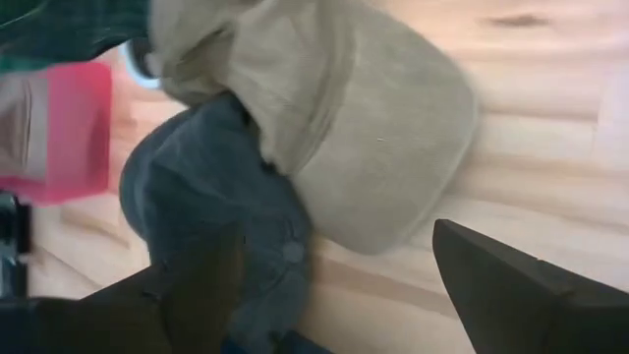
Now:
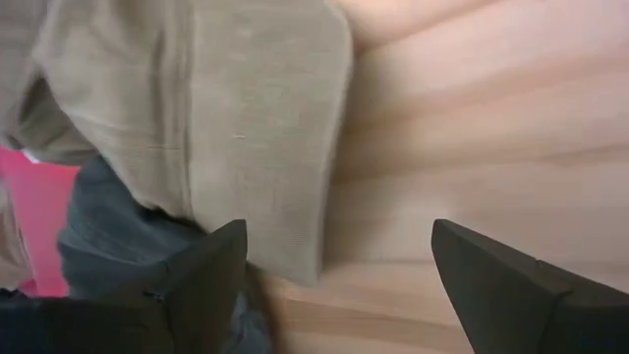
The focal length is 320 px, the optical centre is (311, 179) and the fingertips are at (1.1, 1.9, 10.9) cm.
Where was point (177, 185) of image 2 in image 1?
[304, 152]
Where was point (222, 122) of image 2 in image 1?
[368, 124]
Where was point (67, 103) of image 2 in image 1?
[243, 63]
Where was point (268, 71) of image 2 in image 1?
[415, 103]
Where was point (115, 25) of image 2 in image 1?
[314, 24]
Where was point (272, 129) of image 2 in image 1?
[409, 143]
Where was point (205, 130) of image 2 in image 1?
[349, 124]
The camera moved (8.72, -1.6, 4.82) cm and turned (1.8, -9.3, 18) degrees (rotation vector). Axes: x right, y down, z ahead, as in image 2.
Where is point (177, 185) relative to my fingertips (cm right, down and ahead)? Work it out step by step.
Same point in image 1: (304, 152)
Lens distortion: small
Without the rotation = (304, 152) rotated by (-1.8, 9.3, -18) degrees = (349, 157)
Disparity in x = 349 - 177 = 172 px
Pixels from centre = 349 - 311 = 38 px
Depth = (focal length · move right - pixels from centre · move ahead) / disparity = (320 · 8.72 - 38 · 4.82) / 172 = (2790.4 - 183.16) / 172 = 2607.24 / 172 = 15.2 cm
Right of the camera = (x - centre x) · depth / focal length = (177 - 311) · 15.2 / 320 = -6.4 cm
Down from the camera = (y - centre y) · depth / focal length = (185 - 179) · 15.2 / 320 = 0.3 cm
From the fingertips = (right, down, depth) - fingertips = (-6.4, 0.3, 15.2) - (1.1, 1.9, 10.9) = (-7.5, -1.6, 4.3) cm
Would closing now pinch that exact spot? no
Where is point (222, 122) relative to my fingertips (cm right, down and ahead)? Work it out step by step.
Same point in image 1: (368, 124)
Lens distortion: small
Without the rotation = (368, 124) rotated by (-1.8, 9.3, -18) degrees = (403, 109)
Disparity in x = 403 - 222 = 181 px
Pixels from centre = 403 - 311 = 92 px
Depth = (focal length · move right - pixels from centre · move ahead) / disparity = (320 · 8.72 - 92 · 4.82) / 181 = (2790.4 - 443.44) / 181 = 2346.96 / 181 = 13.0 cm
Right of the camera = (x - centre x) · depth / focal length = (222 - 311) · 13.0 / 320 = -3.6 cm
Down from the camera = (y - centre y) · depth / focal length = (122 - 179) · 13.0 / 320 = -2.3 cm
From the fingertips = (right, down, depth) - fingertips = (-3.6, -2.3, 13.0) - (1.1, 1.9, 10.9) = (-4.7, -4.2, 2.1) cm
Would closing now pinch that exact spot? no
